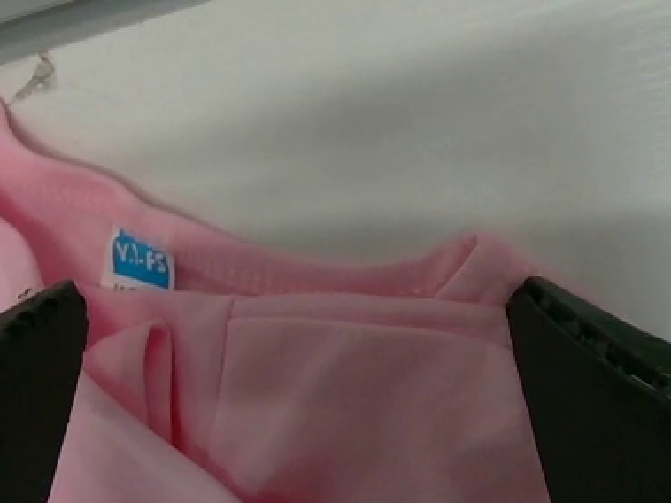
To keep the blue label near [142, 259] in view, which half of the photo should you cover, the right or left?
right
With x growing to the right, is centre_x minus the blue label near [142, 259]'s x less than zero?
no
